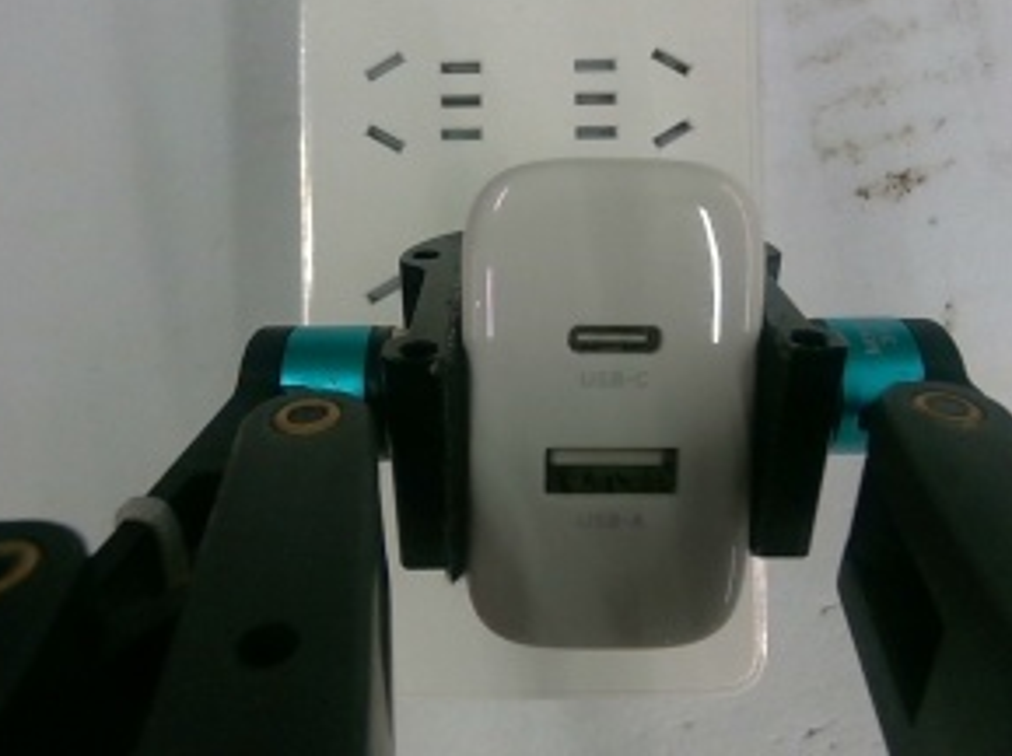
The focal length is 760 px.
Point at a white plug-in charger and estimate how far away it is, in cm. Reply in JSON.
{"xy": [611, 278], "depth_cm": 9.1}
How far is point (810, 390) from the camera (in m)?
0.086
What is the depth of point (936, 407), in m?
0.076
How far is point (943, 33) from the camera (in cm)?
17.2
